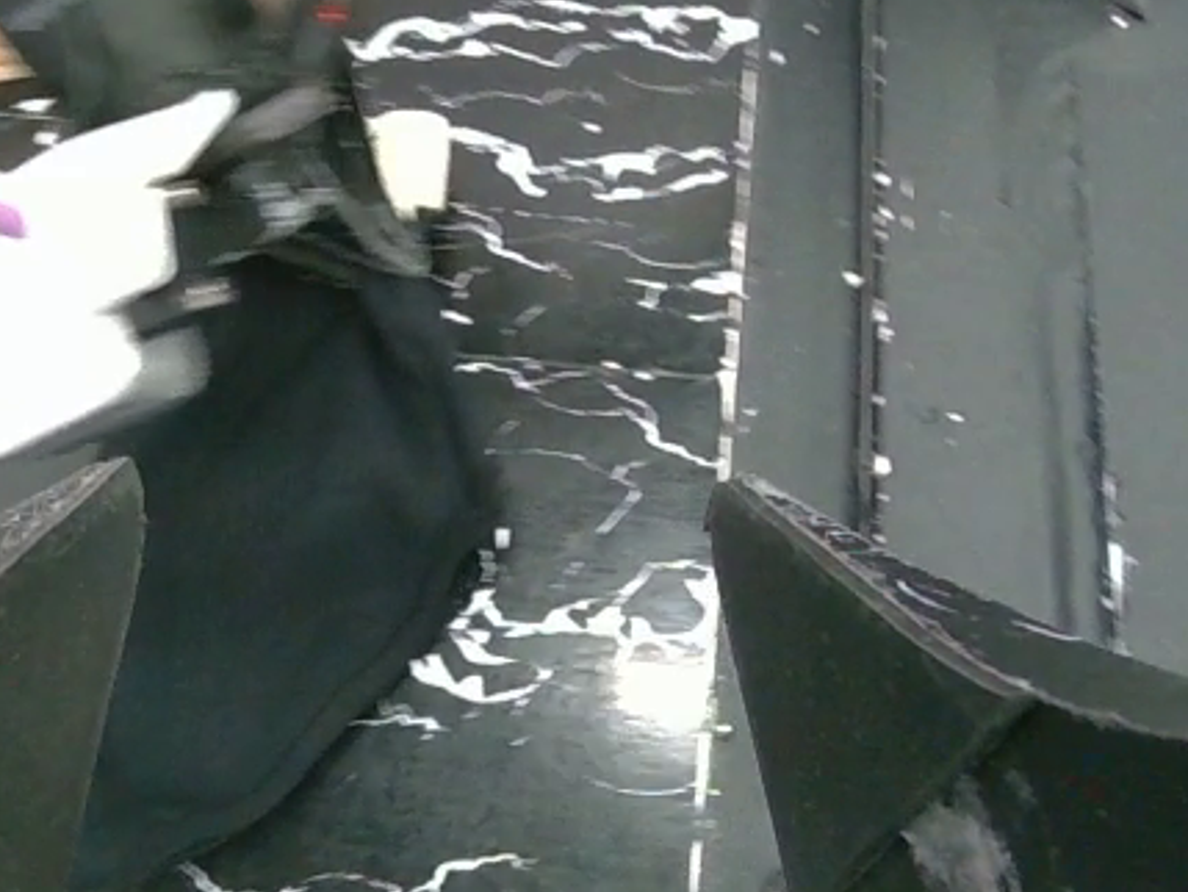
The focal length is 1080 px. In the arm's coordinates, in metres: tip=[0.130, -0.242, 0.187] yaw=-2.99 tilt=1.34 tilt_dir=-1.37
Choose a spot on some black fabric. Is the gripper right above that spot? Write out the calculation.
Black fabric: at (319, 494)
Where the gripper would land: (558, 714)
Error right in the image ≈ -0.072 m
Error up in the image ≈ 0.067 m
Image right, in the arm's axes = (cos(yaw), sin(yaw)) = (cos(-2.99), sin(-2.99)) = (-0.989, -0.151)
Image up, in the arm's axes = (-sin(yaw), cos(yaw)) = (0.151, -0.989)
Move = error right × image right + error up × image up = -0.072 × (-0.989, -0.151) + 0.067 × (0.151, -0.989) = (0.081, -0.055) m
Target = tip + move = (0.130, -0.242) + (0.081, -0.055) = (0.211, -0.297) m
Distance to move = √(0.081² + (-0.055)²) = 0.098 m
Lined up (within 0.02 m)? 0.098 ≥ 0.02, so no
